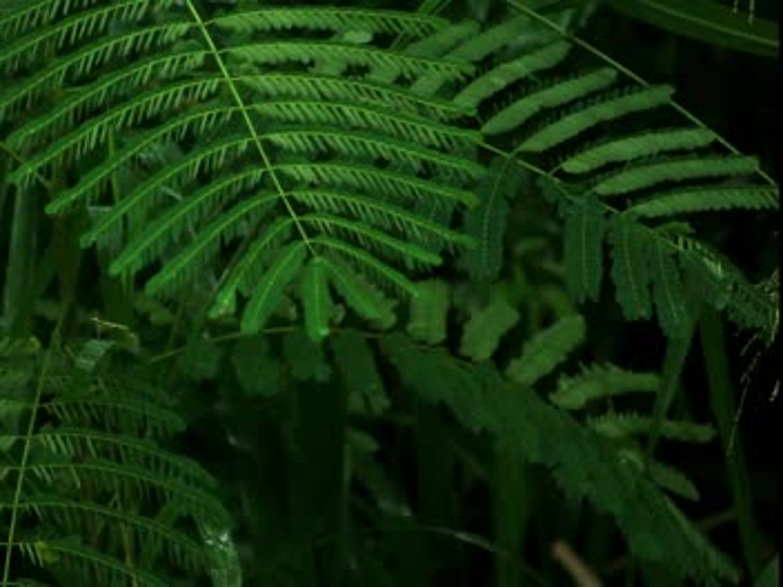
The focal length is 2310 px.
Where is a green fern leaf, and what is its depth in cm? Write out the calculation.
Position in the image: (330, 21)
Endpoints: (212, 18), (445, 23)
Size in the image = √((445 − 212)² + (23 − 18)²) = 233 px
Actual size ≈ 8.2 cm
Depth = focal length × actual size ÷ size in the image = 2310 × 8.2 ÷ 233 = 81.3 cm
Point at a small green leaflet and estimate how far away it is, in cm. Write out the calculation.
Position in the image: (272, 287)
Endpoints: (243, 332), (301, 243)
Size in the image = √((301 − 243)² + (332 − 243)²) = 106 px
Actual size ≈ 3.3 cm
Depth = focal length × actual size ÷ size in the image = 2310 × 3.3 ÷ 106 = 71.9 cm
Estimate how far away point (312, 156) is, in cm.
77.1
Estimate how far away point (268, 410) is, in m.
1.051
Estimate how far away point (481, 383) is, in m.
0.946
